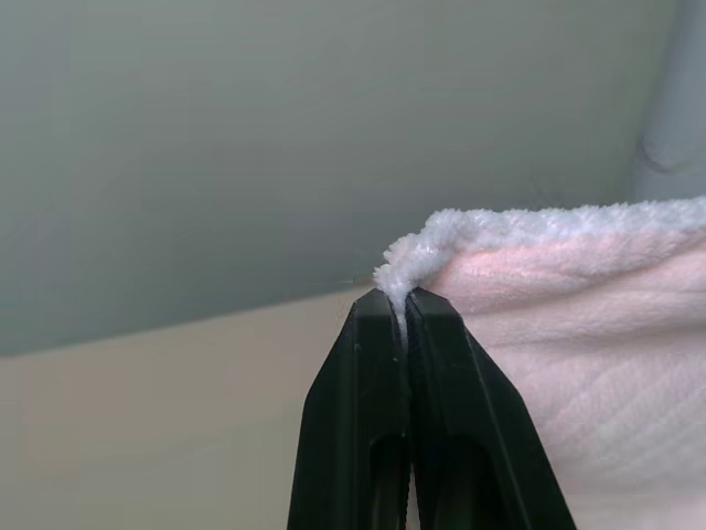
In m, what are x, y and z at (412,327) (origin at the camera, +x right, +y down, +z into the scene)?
(0.011, 0.011, 0.082)

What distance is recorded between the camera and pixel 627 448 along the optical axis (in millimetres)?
120

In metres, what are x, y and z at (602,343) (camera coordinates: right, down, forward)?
(0.064, 0.020, 0.111)

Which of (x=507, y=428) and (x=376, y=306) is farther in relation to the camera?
(x=376, y=306)

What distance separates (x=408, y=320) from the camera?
0.275 ft

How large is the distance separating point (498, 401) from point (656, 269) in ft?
0.216

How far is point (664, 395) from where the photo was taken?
11.8 centimetres

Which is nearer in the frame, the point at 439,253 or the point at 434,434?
the point at 434,434

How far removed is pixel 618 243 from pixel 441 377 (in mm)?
57

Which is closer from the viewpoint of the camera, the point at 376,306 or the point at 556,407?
the point at 376,306

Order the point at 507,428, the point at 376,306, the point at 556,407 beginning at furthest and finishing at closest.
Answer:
the point at 556,407 → the point at 376,306 → the point at 507,428

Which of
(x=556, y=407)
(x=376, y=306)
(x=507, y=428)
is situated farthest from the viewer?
(x=556, y=407)

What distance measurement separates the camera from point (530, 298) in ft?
0.334

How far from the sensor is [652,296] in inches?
4.16

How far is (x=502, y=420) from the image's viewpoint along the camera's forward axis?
63mm

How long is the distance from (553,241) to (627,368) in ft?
0.160

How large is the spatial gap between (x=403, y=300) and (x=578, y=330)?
0.168 ft

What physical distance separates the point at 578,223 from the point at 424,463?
6.1cm

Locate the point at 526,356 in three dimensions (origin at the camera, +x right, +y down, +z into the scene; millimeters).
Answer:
(44, 23, 110)

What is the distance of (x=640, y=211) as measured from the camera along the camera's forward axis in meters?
0.095

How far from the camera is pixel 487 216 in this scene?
0.311 feet

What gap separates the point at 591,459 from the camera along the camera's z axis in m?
0.120

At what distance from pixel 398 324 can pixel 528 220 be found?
38 millimetres
